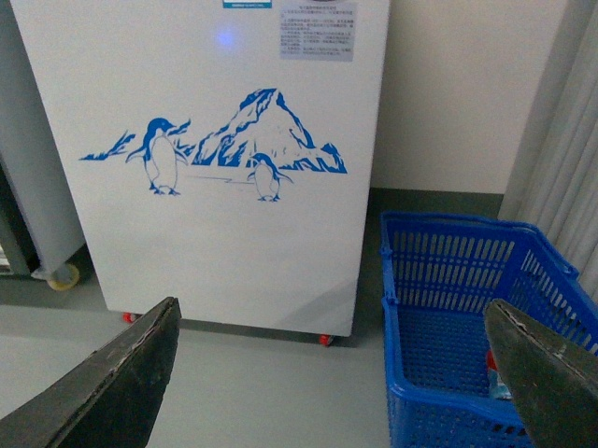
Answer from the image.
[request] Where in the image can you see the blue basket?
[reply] (448,308)
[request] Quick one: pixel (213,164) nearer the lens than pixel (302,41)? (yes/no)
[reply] no
